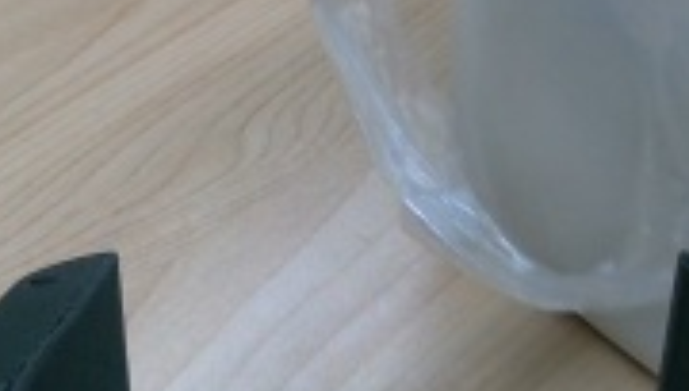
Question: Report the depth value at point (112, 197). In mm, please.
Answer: Maybe 218 mm.

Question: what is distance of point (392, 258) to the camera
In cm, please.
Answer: Looks like 20.3 cm.

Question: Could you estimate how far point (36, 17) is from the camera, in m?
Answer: Somewhere near 0.270 m.

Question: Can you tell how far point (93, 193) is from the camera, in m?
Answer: Roughly 0.219 m.

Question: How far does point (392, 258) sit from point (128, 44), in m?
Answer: Estimated: 0.114 m.

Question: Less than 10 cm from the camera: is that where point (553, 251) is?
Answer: no

